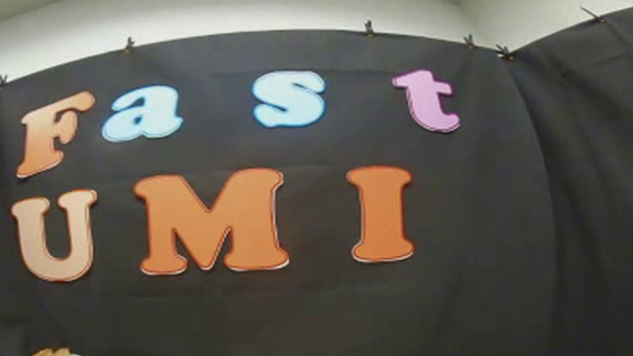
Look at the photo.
<question>Has point (x=118, y=259) got more than 100 cm of space between it and the camera? Write 1 for yes and 0 for no.</question>
<answer>0</answer>
<question>Give me the direct distance from point (x=418, y=328) to point (x=346, y=308). (in centimeters)</question>
<answer>21.5 cm</answer>
<question>depth of point (x=582, y=330)
(in centimeters)</question>
<answer>71.6 cm</answer>
